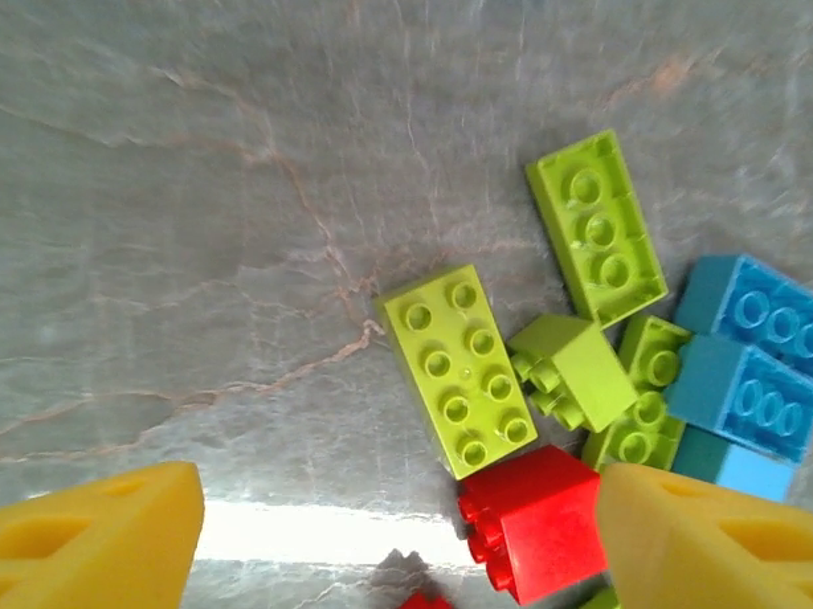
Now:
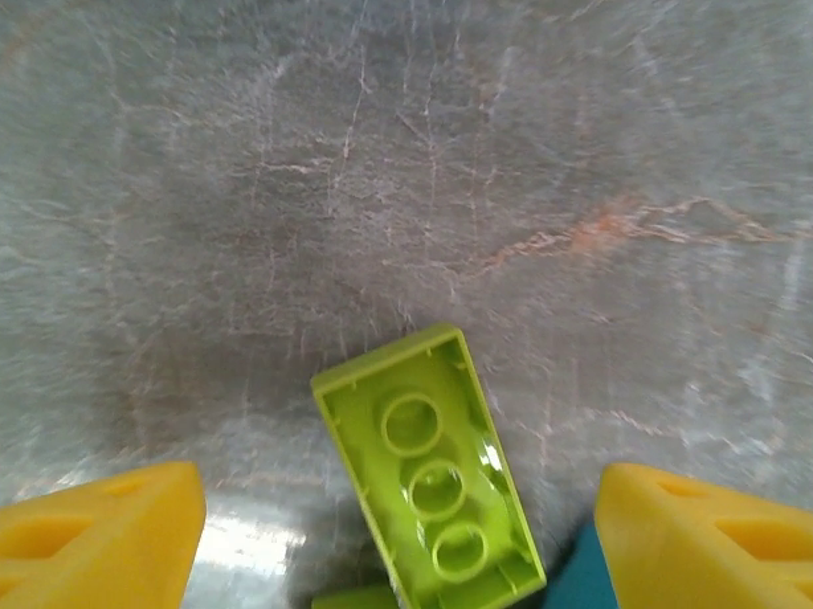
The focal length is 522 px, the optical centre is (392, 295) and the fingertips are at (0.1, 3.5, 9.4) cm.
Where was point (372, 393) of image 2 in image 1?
[564, 167]
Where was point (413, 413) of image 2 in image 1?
[586, 182]
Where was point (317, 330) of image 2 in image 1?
[520, 150]
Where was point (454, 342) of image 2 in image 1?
[608, 138]
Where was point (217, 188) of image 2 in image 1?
[458, 71]
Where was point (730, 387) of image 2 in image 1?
[766, 169]
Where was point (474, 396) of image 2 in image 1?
[619, 174]
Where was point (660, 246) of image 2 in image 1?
[705, 81]
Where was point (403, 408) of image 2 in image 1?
[581, 177]
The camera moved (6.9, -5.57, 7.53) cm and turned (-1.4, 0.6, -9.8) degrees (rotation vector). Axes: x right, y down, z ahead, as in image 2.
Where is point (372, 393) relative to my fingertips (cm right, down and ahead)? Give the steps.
Match in image 1: (564, 167)
Lens distortion: small
Without the rotation = (564, 167) rotated by (1.4, -0.6, 9.8) degrees = (579, 185)
Shift in y = 185 - 393 = -208 px
Pixels from centre = 185 - 295 = -110 px
Depth = (focal length × move down - pixels from centre × move ahead) / shift = (522 × (-5.57) - (-110) × 7.53) / (-208) = (-2907.54 - (-828.3)) / (-208) = -2079.24 / (-208) = 10.0 cm
Right of the camera = (x - centre x) × depth / focal length = (372 - 392) × 10.0 / 522 = -0.4 cm
Down from the camera = (y - centre y) × depth / focal length = (393 - 295) × 10.0 / 522 = 1.9 cm
From the fingertips = (right, down, depth) - fingertips = (-0.4, 1.9, 10.0) - (0.1, 3.5, 9.4) = (-0.5, -1.6, 0.6) cm
If I closed now, would that point be between the fingertips? maybe
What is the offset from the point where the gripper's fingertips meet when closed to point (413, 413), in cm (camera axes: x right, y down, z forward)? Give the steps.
Match in image 1: (586, 182)
Lens distortion: small
Without the rotation = (586, 182) rotated by (1.4, -0.6, 9.8) degrees = (598, 203)
Shift in y = 203 - 413 = -210 px
Pixels from centre = 203 - 295 = -92 px
Depth = (focal length × move down - pixels from centre × move ahead) / shift = (522 × (-5.57) - (-92) × 7.53) / (-210) = (-2907.54 - (-692.76)) / (-210) = -2214.78 / (-210) = 10.5 cm
Right of the camera = (x - centre x) × depth / focal length = (413 - 392) × 10.5 / 522 = 0.4 cm
Down from the camera = (y - centre y) × depth / focal length = (413 - 295) × 10.5 / 522 = 2.4 cm
From the fingertips = (right, down, depth) - fingertips = (0.4, 2.4, 10.5) - (0.1, 3.5, 9.4) = (0.3, -1.1, 1.1) cm
If I closed now, would that point be between the fingertips? no
